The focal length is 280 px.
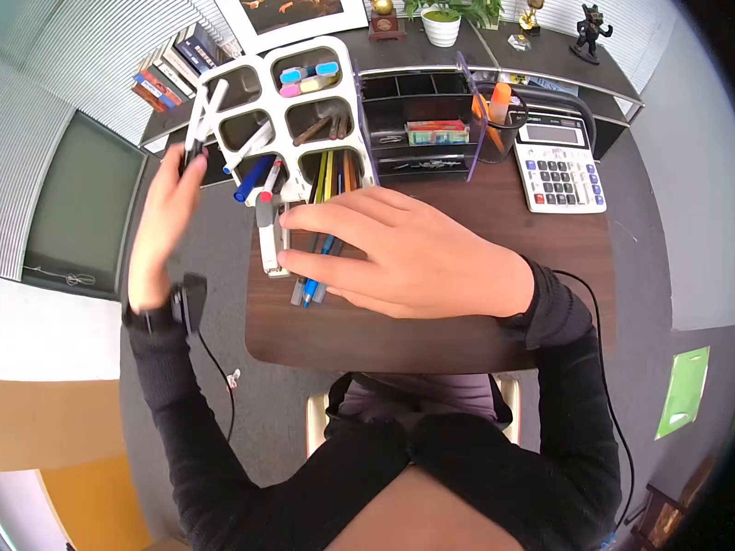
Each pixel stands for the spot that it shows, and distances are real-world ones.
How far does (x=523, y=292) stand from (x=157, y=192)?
32.0 centimetres

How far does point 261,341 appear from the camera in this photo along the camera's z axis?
0.395 m

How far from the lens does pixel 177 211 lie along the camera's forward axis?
0.205 metres

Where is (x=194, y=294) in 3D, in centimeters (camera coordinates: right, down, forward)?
(-18.3, 2.1, 26.0)

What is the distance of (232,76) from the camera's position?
32.7 cm

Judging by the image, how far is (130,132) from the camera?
1.269 m

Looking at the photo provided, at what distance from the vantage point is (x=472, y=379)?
516 mm

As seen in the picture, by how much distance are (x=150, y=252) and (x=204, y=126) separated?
0.137 meters

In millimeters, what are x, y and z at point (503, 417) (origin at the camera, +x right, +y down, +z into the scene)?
(321, 321, 531)

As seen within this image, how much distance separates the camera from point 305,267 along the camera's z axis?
16.1 centimetres

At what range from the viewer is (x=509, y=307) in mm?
187

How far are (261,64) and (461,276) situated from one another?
320 millimetres

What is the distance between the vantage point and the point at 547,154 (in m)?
0.342

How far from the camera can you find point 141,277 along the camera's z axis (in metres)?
0.203

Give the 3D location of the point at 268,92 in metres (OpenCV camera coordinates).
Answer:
(-0.115, -0.226, 0.278)

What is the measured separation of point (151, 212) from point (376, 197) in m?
0.200
